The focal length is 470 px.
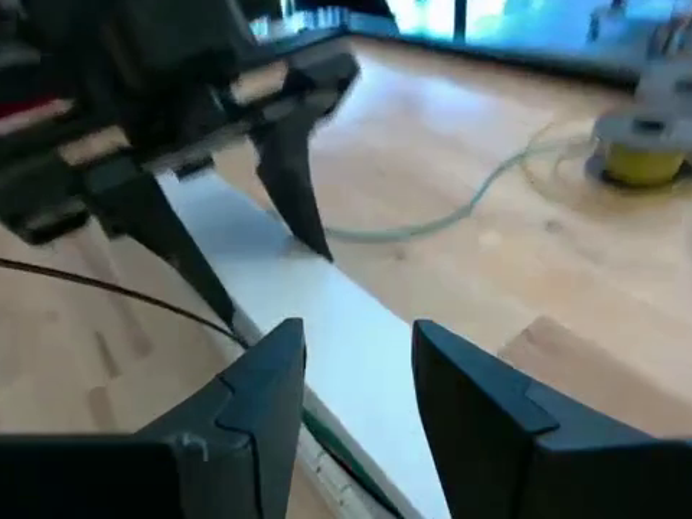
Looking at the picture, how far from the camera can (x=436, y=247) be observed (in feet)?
1.006

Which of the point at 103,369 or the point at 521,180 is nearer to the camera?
the point at 103,369

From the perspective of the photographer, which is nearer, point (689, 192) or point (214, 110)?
point (214, 110)

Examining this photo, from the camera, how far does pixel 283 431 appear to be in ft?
0.239

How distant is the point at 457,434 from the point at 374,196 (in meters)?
0.291

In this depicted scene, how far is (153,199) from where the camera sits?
0.201 meters

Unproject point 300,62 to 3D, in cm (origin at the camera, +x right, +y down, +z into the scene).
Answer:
(-2.3, -9.7, 22.9)

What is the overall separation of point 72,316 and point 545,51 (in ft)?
1.659

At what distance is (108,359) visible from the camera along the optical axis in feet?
0.875

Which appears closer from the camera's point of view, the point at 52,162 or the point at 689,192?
the point at 52,162

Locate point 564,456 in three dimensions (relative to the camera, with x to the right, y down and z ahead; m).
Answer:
(0.025, 0.022, 0.055)

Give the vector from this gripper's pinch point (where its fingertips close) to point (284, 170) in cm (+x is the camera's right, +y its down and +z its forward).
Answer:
(-3.4, -6.3, 12.3)

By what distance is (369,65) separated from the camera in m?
0.597

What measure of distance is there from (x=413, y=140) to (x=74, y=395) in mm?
330

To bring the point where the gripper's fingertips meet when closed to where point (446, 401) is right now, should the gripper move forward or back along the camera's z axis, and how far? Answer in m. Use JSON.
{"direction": "back", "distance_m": 0.024}

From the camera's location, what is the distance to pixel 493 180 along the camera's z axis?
1.176 ft

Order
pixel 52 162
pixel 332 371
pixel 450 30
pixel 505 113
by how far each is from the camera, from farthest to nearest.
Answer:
pixel 450 30, pixel 505 113, pixel 52 162, pixel 332 371

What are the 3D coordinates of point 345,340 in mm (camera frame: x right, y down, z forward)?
(0, 30, 173)

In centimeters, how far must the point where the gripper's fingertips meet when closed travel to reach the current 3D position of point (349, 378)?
5.4

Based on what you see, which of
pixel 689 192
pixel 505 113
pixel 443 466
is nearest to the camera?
pixel 443 466

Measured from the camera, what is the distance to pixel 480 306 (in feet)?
0.862

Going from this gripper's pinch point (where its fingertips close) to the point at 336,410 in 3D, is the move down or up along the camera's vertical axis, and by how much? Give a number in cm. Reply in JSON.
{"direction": "down", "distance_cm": 2.9}

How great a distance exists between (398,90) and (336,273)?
0.375m

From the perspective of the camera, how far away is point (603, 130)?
0.332 m

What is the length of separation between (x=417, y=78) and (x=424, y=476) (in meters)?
0.494

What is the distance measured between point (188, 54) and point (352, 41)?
22.86 inches

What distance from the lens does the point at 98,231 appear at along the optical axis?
14.92 inches
